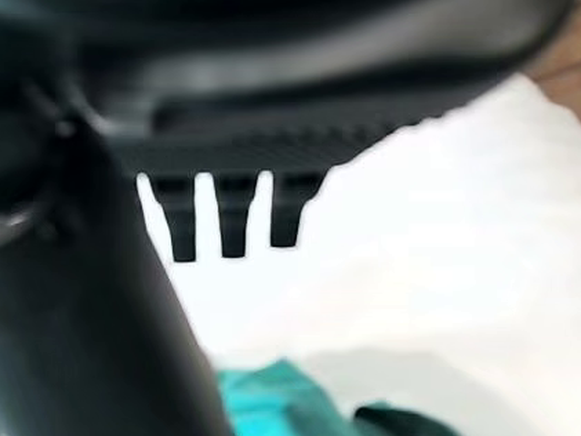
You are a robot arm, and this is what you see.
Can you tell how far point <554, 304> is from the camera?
267 millimetres, roughly.

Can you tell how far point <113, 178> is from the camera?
58 millimetres, roughly.

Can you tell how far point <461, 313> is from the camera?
290 millimetres, roughly.

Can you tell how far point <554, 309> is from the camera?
263 millimetres, roughly.

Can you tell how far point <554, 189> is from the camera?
355 millimetres, roughly.

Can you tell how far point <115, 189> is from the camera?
58 millimetres, roughly.

